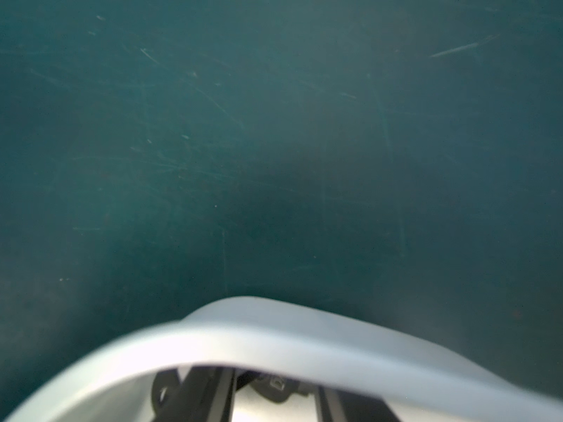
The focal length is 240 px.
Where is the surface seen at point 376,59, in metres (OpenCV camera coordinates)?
(0.049, -0.073, 0.124)

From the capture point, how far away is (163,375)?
87 mm

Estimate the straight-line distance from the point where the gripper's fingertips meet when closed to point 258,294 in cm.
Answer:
1.9

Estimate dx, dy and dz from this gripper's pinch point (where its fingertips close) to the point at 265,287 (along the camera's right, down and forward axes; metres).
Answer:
(-0.003, -0.016, 0.013)

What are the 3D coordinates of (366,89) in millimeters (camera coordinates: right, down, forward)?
(43, -58, 122)

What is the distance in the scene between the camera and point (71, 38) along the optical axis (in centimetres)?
11.5

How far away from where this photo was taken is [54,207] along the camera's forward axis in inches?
4.18

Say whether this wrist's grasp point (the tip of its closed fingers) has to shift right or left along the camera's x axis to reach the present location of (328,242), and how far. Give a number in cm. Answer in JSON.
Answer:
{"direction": "right", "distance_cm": 2.7}

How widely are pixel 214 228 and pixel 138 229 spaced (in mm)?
36

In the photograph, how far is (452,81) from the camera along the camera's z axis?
12.5 centimetres

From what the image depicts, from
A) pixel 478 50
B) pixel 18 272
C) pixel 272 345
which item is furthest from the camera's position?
pixel 478 50

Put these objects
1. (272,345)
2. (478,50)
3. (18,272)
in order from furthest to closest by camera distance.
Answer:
(478,50) > (18,272) > (272,345)

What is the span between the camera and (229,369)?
0.084 m

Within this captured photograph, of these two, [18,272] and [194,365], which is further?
[18,272]

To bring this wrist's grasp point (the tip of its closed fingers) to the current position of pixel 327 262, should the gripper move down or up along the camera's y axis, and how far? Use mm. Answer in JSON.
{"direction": "up", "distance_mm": 26}

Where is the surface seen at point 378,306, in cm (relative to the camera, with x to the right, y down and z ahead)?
(4.3, 4.0, 11.1)

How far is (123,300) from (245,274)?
5.7cm

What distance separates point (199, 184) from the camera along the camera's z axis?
11.2 centimetres

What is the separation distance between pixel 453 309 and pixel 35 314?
0.189m

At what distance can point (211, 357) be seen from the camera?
0.077 m

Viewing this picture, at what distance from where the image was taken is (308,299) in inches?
4.32

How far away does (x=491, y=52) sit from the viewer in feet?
0.419

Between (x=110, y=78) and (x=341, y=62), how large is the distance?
118 mm

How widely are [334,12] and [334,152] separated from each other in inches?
2.81

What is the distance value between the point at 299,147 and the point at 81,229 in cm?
11.0

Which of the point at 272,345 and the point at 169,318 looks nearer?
the point at 272,345
